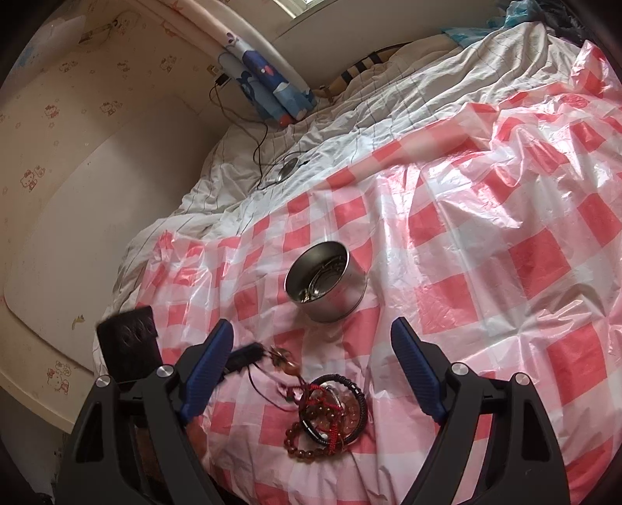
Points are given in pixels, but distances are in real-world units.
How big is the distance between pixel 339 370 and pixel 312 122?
0.829 meters

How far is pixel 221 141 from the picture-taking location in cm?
89.0

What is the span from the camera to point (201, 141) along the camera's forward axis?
106.3cm

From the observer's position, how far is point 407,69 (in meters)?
0.560

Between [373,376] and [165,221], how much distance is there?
2.157ft

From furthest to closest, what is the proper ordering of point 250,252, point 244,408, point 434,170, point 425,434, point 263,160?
point 263,160
point 250,252
point 434,170
point 244,408
point 425,434

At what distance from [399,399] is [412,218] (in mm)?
218

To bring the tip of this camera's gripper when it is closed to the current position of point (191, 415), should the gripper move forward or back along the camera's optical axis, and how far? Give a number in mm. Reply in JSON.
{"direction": "back", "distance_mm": 69}

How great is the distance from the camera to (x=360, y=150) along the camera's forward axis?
490mm

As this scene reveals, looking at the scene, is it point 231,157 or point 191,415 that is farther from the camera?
point 231,157

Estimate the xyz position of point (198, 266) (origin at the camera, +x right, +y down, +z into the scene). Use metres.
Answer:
(-0.288, 0.015, 0.558)

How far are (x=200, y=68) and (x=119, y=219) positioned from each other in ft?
2.810

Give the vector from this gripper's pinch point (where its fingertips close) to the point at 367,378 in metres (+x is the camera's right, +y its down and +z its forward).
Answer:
(0.053, 0.079, 0.081)

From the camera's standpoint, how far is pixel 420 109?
1.396ft

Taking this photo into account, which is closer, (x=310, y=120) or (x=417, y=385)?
(x=417, y=385)

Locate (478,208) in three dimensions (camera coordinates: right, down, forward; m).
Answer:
(0.188, -0.059, 0.219)

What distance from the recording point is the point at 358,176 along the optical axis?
16.80 inches

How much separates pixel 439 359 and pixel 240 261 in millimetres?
505

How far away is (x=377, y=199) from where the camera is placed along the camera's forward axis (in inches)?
13.59

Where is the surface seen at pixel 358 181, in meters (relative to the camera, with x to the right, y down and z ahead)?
(0.087, -0.148, 0.429)

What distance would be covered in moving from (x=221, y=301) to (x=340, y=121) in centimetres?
63.4

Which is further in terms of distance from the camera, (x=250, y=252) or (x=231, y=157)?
(x=231, y=157)

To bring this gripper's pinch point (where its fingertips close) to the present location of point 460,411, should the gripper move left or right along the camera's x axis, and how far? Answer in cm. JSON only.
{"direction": "right", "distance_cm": 4.4}

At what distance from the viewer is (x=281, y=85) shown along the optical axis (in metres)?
0.741

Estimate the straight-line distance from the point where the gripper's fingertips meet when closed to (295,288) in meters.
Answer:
0.198

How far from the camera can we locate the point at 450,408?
0.056 m

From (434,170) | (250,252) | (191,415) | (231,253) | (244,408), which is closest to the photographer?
(191,415)
